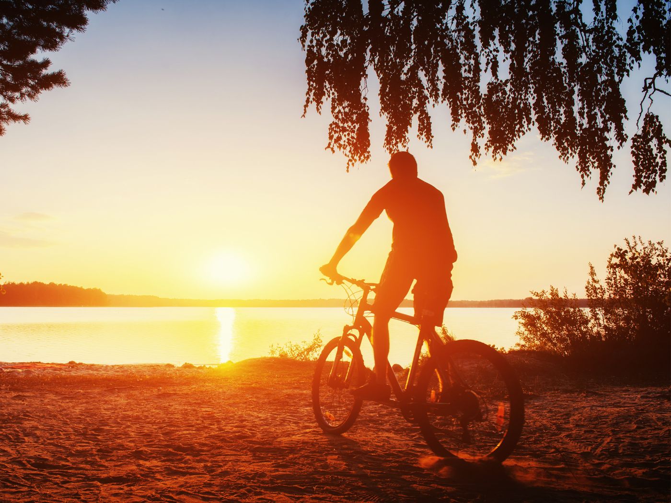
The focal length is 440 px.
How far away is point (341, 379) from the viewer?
163 inches

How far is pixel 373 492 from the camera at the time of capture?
2.47 metres

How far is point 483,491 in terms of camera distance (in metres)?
2.46

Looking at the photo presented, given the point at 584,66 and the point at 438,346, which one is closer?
the point at 438,346

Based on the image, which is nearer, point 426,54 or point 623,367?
point 426,54

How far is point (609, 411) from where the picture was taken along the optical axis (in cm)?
439

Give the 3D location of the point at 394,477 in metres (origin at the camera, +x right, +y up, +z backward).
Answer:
(0.37, -1.39, -2.70)

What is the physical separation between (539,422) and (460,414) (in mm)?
1615

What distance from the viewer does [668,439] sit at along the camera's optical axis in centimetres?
340

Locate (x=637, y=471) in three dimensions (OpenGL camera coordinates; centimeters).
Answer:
(190, -138, -275)

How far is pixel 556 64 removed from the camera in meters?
5.02

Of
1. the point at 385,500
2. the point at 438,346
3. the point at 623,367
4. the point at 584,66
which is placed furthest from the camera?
the point at 623,367

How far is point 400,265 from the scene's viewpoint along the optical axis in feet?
11.3

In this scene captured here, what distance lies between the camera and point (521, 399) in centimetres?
277

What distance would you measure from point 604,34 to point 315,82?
10.9 ft

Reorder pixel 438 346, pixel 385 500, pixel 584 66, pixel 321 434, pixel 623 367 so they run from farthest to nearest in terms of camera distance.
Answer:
1. pixel 623 367
2. pixel 584 66
3. pixel 321 434
4. pixel 438 346
5. pixel 385 500

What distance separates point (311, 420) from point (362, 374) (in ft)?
3.36

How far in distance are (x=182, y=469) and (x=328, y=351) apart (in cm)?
182

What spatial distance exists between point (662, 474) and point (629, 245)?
768cm

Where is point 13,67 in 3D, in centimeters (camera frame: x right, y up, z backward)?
(-647, 370, -879)

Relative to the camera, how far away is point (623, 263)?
9.02 m

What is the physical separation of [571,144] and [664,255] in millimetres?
5034

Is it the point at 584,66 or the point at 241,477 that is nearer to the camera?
the point at 241,477
